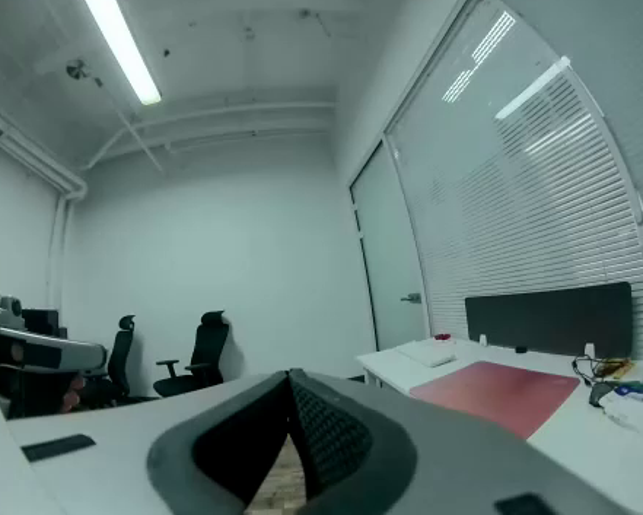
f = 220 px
(1) Pick the farther one: the point at (x=220, y=280) or the point at (x=411, y=314).
Solution: The point at (x=220, y=280)
(2) Distance between the point at (x=340, y=222) and the point at (x=295, y=172) please
Roughly is fine.
Solution: About 0.8 meters
(3) Which one is less deep in the scene, the point at (x=295, y=172) or the point at (x=467, y=385)?
Solution: The point at (x=467, y=385)
(4) depth of the point at (x=338, y=121)
Roughly is fine.
Solution: About 2.4 meters
